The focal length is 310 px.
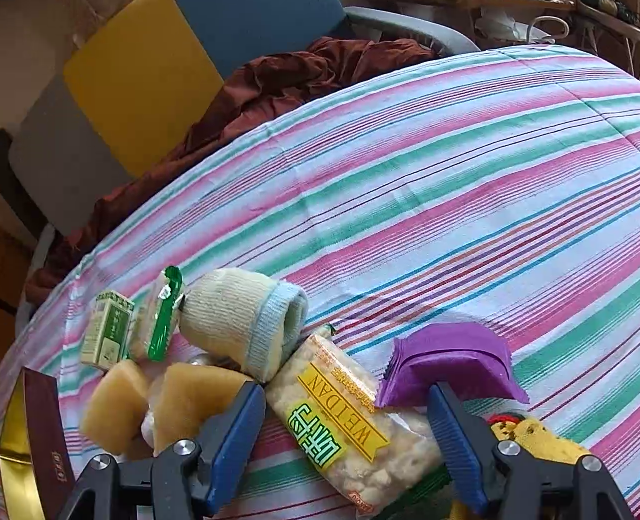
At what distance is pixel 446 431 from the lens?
0.08 metres

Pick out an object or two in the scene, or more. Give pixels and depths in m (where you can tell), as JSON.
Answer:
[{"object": "box", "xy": [41, 450]}, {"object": "green carton", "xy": [109, 330], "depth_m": 0.224}, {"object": "sponges", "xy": [191, 400], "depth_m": 0.128}, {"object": "rolled cream sock", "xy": [246, 322], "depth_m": 0.156}, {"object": "rice-cracker packet", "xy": [347, 425], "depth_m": 0.109}, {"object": "yellow packet", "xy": [542, 442], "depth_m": 0.071}]

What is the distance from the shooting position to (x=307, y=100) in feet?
1.51

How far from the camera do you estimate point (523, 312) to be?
0.465ft

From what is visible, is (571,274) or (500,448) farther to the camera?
(571,274)

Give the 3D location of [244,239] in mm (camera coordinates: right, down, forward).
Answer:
(-62, -17, 247)

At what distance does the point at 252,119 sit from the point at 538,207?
1.233ft

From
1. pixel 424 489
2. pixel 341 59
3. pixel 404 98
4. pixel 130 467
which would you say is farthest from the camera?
pixel 341 59

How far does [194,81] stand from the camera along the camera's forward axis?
67.6cm

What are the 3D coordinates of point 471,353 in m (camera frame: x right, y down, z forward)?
(0.057, 0.034, 0.102)

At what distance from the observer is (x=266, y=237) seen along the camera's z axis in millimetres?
240

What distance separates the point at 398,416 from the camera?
102 millimetres

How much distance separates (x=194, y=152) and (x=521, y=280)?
0.39 meters

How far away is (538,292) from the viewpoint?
0.14 m

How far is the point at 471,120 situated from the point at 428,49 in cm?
30.3

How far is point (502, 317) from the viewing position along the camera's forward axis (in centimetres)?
14.5

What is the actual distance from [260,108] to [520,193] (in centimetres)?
39.3

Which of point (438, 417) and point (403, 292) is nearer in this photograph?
point (438, 417)
